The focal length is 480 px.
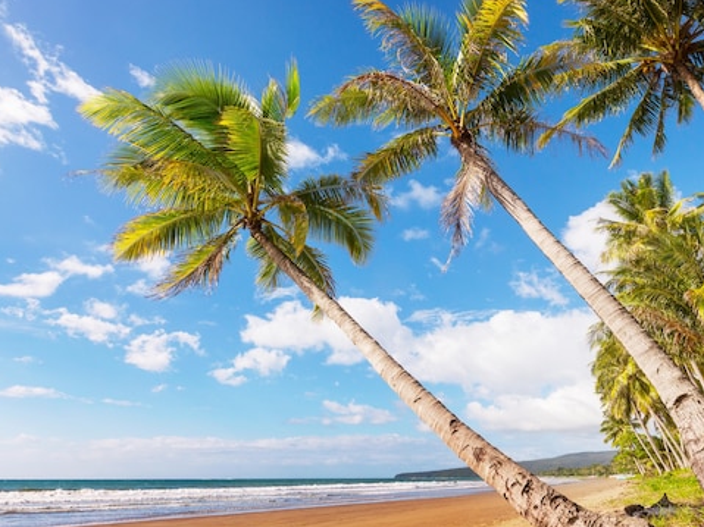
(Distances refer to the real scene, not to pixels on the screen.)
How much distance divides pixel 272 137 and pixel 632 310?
36.8 feet

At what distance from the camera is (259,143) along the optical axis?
25.5ft

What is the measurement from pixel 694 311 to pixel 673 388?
9558 mm

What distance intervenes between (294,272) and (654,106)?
8989 millimetres

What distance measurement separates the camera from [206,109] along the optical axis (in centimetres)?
863

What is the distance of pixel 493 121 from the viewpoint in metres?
8.44

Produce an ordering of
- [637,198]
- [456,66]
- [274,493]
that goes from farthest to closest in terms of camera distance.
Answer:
[274,493]
[637,198]
[456,66]

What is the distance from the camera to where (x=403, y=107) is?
842cm

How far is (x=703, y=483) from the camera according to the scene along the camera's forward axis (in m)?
4.24

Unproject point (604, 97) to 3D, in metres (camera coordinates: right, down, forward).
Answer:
(5.48, -3.60, 10.07)

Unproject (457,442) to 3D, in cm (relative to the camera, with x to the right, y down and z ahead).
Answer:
(116, 195, 515)

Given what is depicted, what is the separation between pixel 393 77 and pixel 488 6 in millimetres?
1713

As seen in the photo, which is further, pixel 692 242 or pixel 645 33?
pixel 692 242

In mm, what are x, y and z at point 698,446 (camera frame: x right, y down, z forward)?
(3245, 1719, 4243)

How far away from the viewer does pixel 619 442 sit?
42.0 m

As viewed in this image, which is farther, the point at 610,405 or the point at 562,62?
the point at 610,405

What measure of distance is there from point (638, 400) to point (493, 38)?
27732 millimetres

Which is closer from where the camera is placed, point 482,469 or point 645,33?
point 482,469

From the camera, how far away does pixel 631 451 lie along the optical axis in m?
43.3

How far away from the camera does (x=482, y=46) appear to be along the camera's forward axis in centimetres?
750

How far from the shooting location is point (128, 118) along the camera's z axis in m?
8.20

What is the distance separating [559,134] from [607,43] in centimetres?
263

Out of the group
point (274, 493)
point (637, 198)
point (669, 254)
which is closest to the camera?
point (669, 254)
